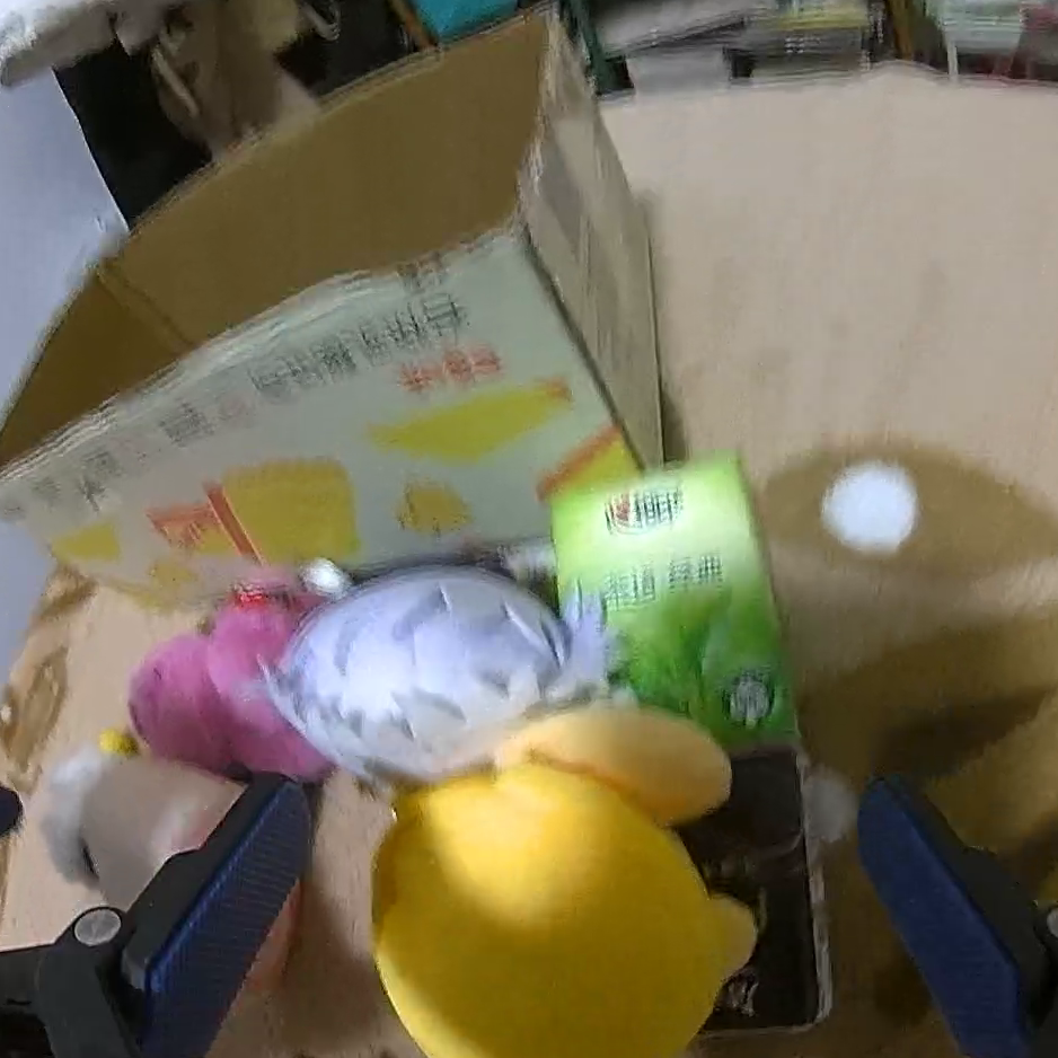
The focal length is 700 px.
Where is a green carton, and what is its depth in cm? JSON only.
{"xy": [678, 591], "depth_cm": 16.7}
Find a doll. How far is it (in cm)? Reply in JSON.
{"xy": [428, 670], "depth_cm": 13.9}
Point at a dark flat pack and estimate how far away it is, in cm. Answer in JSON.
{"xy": [766, 884], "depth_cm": 14.4}
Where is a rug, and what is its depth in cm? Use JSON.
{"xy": [1038, 285], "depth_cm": 19.9}
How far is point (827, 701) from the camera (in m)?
0.174
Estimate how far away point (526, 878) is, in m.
0.118
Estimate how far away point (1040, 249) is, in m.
0.205
